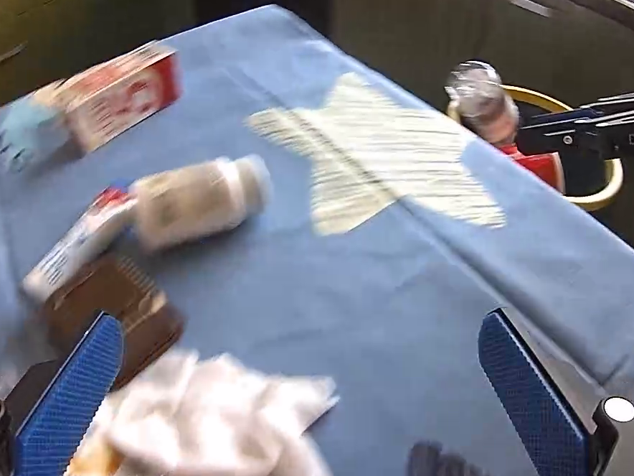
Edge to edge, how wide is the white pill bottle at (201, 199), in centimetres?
approximately 4.6cm
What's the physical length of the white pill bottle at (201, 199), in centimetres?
approximately 9.2cm
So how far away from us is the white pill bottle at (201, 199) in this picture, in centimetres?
approximately 27.6cm
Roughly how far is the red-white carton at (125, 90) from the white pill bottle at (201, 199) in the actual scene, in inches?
approximately 6.3in
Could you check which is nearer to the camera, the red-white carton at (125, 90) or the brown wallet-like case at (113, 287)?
the brown wallet-like case
